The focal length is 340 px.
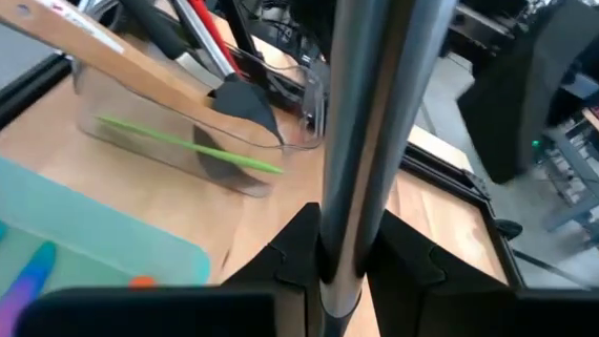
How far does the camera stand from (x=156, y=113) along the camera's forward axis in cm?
36.0

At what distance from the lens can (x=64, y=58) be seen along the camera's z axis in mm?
403

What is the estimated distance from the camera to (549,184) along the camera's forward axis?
3.595 meters

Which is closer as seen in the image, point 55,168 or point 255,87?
point 55,168

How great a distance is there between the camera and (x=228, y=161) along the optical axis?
14.80 inches

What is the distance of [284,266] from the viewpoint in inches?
2.59

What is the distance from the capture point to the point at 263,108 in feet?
1.331

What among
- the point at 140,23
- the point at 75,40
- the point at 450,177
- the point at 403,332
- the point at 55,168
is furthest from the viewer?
the point at 450,177

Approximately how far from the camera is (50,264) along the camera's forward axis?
0.889 feet

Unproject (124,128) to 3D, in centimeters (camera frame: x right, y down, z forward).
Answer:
(-18.3, -4.2, 36.1)

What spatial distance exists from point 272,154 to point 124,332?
1.194 ft

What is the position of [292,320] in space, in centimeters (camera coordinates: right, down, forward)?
(-0.1, 2.1, 4.8)

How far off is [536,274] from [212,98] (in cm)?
274.1

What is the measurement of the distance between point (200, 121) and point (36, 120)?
0.523 feet

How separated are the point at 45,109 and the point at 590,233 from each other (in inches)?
164.08

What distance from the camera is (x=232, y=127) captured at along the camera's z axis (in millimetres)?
376

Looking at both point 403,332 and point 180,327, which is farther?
point 403,332
